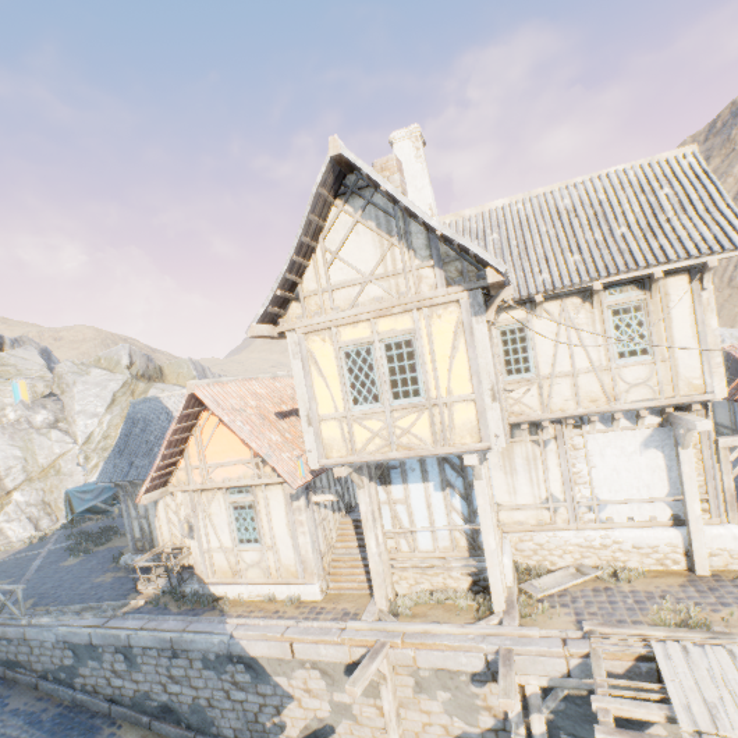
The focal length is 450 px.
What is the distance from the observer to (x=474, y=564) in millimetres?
10704

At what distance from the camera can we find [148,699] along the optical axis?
36.6ft

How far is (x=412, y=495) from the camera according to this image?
36.5ft

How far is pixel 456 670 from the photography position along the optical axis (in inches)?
346

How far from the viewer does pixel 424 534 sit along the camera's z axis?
11.1 meters

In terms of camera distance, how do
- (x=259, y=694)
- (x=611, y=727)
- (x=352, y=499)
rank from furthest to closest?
(x=352, y=499) → (x=259, y=694) → (x=611, y=727)

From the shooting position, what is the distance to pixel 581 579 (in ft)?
34.4

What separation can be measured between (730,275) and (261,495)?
200 feet

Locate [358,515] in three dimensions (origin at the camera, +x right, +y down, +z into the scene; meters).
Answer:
(-0.35, 4.73, 14.02)

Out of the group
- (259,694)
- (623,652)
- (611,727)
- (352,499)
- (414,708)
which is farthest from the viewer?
(352,499)

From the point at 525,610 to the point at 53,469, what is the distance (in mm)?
36817

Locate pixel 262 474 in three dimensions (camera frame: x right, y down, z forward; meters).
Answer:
(-2.93, 2.89, 11.87)

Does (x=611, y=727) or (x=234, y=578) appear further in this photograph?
(x=234, y=578)

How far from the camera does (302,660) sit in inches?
385

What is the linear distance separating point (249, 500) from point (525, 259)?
974cm

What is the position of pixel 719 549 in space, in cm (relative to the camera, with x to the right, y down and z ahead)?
(804, 418, 1049)

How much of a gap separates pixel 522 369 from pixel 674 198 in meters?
5.23

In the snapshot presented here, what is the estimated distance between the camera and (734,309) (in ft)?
160

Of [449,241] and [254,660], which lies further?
[254,660]

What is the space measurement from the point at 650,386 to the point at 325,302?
299 inches

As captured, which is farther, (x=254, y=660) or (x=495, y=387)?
(x=254, y=660)

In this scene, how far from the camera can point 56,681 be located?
1217cm

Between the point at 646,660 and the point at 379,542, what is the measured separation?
18.5 feet
